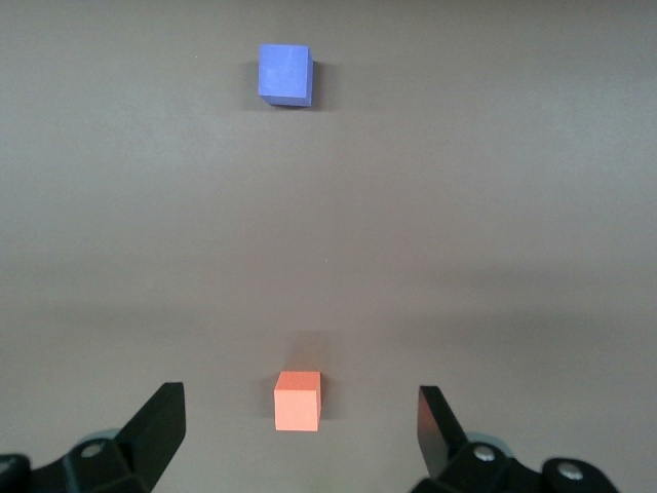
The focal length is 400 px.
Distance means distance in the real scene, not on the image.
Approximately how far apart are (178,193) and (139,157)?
0.07m

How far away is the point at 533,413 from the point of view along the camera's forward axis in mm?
607

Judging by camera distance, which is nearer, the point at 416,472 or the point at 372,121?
the point at 372,121

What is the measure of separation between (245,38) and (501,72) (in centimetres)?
34.7

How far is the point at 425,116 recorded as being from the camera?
1.775ft

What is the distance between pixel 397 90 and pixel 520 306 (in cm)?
35.6

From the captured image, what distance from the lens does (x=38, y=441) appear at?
656 millimetres

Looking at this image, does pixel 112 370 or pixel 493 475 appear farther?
pixel 112 370

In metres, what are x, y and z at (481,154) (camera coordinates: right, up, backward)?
(0.208, 0.129, -0.546)

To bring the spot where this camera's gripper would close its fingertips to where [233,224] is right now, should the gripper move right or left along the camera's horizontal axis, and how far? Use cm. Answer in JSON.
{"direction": "left", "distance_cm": 13.1}

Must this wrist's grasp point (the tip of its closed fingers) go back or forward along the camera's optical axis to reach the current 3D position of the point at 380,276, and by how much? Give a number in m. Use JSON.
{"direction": "forward", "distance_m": 0.418}

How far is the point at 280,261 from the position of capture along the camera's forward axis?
1.920 ft

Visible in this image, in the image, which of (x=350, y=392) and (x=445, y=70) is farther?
(x=350, y=392)

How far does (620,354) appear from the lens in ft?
1.92

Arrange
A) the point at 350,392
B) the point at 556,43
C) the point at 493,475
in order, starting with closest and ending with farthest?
1. the point at 493,475
2. the point at 556,43
3. the point at 350,392

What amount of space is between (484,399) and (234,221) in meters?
0.46

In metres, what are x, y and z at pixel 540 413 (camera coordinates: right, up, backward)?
(0.323, -0.255, -0.607)

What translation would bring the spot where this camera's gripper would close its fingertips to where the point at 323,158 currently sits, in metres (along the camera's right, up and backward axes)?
(0.001, 0.185, -0.393)

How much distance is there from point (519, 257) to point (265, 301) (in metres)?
0.38

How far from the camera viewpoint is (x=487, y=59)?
52.5cm

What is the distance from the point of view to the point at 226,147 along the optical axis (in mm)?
561

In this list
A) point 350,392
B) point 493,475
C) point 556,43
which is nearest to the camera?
point 493,475

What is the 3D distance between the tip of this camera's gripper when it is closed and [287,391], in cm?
42.6

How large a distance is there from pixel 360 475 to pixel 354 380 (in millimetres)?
167

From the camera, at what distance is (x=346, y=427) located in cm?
62.7

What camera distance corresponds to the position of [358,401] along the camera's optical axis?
2.027ft

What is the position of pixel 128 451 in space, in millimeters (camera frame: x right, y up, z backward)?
(-58, -58, -113)
